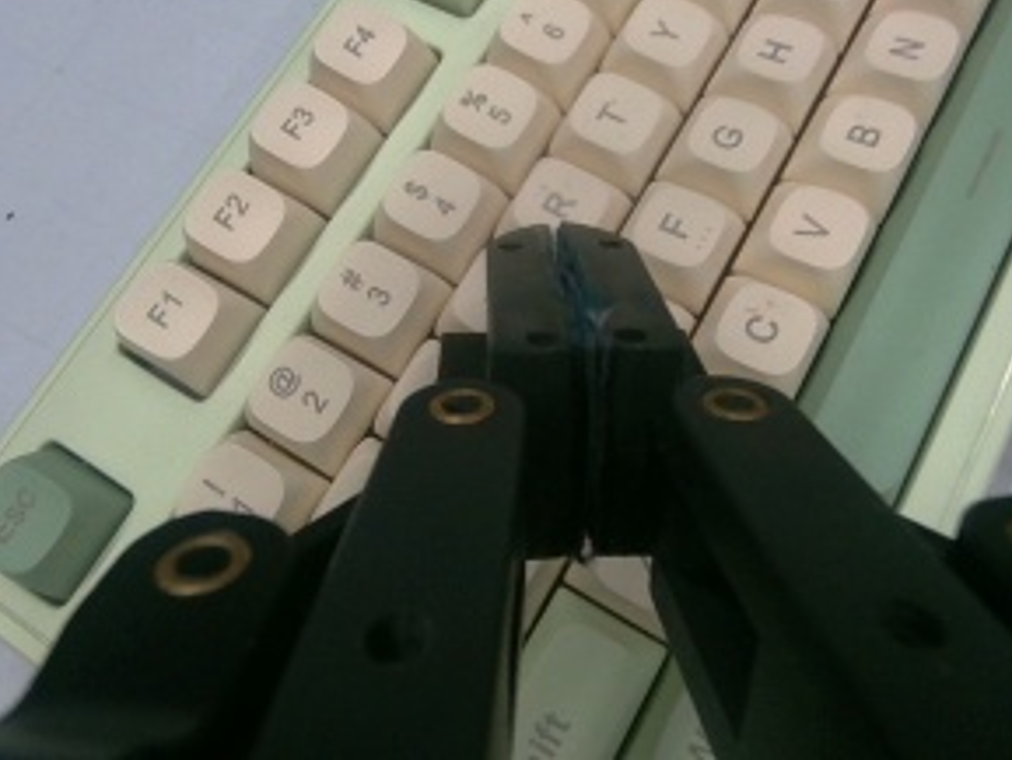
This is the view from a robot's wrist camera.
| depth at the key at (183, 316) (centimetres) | 12 |
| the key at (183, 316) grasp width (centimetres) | 2 |
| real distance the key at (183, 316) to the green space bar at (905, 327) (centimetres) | 11 |
